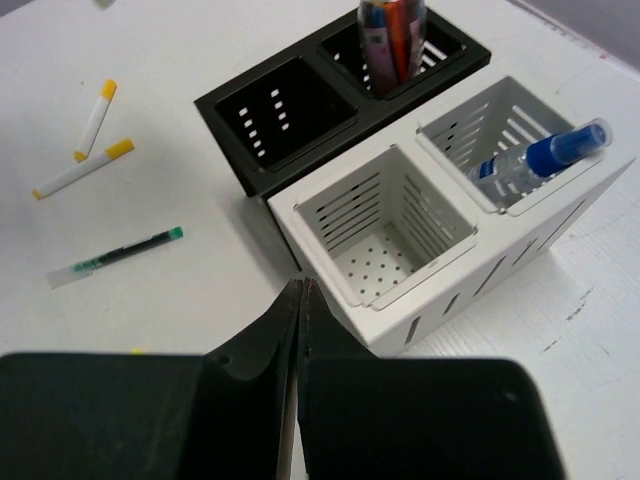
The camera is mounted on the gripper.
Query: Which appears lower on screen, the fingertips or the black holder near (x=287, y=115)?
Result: The fingertips are lower in the picture.
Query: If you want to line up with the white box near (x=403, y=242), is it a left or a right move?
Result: I'm going with right.
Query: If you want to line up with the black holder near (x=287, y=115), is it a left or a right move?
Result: I'm going with left.
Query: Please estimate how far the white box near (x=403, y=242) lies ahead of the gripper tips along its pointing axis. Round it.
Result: The white box near (x=403, y=242): 0.13 meters.
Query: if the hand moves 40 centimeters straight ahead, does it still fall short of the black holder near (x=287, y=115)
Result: no
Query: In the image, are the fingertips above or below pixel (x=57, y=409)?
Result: The fingertips appear above pixel (x=57, y=409) in the image.
